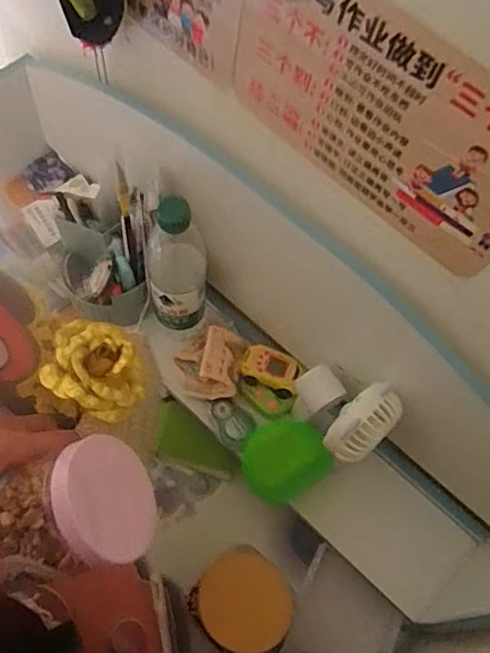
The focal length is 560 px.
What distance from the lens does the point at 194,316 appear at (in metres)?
0.651

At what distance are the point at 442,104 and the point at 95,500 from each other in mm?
328

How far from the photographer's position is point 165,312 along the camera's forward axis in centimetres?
63.4

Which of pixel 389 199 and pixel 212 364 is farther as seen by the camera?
pixel 212 364

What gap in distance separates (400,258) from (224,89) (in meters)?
0.207

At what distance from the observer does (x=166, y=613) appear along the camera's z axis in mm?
612

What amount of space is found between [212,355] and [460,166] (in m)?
0.328

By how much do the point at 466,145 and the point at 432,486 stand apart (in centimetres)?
39.1

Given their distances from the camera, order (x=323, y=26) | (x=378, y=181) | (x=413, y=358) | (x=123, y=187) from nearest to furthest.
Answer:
(x=323, y=26) → (x=378, y=181) → (x=123, y=187) → (x=413, y=358)

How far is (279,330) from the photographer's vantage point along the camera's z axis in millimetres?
661

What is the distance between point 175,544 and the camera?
0.660 meters

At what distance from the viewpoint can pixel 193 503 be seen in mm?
687

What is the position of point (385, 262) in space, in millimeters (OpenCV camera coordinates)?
(118, -52, 500)

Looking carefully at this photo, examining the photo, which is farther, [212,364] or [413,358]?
[212,364]

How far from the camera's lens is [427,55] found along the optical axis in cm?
35.8

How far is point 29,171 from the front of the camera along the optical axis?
29.94 inches

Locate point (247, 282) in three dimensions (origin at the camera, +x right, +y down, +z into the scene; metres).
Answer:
(0.001, -0.049, 0.663)

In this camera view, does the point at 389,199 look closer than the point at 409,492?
Yes

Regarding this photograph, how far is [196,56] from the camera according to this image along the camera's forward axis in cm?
49.9

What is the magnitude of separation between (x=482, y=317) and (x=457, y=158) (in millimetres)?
135

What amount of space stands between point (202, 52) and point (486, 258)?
284mm

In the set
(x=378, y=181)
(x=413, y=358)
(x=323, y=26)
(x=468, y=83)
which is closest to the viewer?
(x=468, y=83)

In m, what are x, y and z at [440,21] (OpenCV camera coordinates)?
(0.108, -0.169, 0.345)
